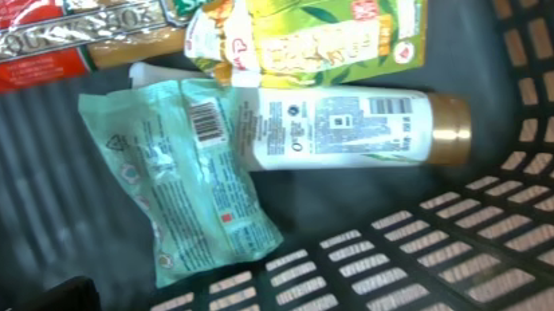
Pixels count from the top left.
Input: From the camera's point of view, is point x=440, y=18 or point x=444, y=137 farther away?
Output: Point x=440, y=18
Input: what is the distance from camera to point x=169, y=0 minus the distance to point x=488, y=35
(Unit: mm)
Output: About -52 millimetres
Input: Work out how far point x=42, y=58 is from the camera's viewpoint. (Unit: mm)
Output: About 244 millimetres
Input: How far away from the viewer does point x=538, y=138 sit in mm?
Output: About 272 millimetres
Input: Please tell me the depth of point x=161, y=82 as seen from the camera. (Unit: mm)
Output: About 239 millimetres
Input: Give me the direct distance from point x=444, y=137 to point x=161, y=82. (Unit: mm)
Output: About 163 millimetres
